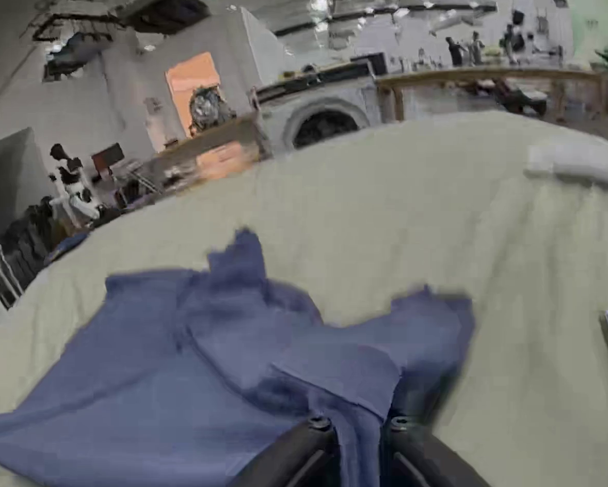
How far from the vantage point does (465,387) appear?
150 mm

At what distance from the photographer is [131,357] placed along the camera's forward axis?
29.8 cm

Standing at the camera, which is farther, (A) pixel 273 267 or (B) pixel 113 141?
(B) pixel 113 141

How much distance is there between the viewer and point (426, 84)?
52.68 inches

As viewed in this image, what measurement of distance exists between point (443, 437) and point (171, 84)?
741.2 cm

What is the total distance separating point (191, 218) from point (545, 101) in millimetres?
4507

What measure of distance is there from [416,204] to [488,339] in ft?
0.803

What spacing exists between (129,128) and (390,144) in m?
6.465

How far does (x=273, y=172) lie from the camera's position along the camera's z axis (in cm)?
78.8

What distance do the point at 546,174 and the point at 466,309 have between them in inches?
13.10

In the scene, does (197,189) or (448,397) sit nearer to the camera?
(448,397)

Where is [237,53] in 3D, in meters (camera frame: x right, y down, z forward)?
(-1.553, -3.998, 5.389)

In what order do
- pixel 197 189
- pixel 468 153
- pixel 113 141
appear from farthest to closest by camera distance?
pixel 113 141, pixel 197 189, pixel 468 153

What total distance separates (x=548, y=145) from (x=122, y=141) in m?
6.950

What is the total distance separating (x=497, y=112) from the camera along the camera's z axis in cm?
84.0

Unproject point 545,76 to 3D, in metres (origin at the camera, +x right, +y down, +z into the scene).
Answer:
(1.314, -1.041, 1.124)

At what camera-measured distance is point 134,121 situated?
5.288 meters

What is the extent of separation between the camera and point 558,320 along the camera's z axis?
6.37 inches

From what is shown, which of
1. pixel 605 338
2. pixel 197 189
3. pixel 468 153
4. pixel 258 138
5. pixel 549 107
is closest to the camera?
pixel 605 338

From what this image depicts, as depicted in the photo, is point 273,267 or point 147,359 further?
point 273,267

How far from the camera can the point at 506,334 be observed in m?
0.175

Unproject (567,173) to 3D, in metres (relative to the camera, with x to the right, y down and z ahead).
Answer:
(0.396, -0.125, 0.320)

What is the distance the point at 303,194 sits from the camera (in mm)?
561
